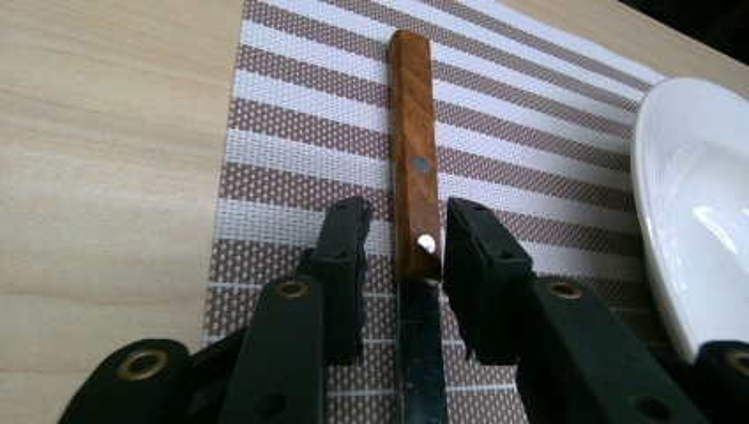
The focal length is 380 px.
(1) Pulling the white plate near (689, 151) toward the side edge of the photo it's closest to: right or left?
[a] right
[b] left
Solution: a
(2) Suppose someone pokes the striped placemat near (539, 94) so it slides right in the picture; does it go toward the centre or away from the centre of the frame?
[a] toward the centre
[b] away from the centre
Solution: b
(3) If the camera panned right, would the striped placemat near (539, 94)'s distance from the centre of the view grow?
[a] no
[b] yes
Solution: a
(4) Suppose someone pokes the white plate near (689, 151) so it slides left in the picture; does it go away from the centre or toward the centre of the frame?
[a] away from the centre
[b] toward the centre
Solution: b
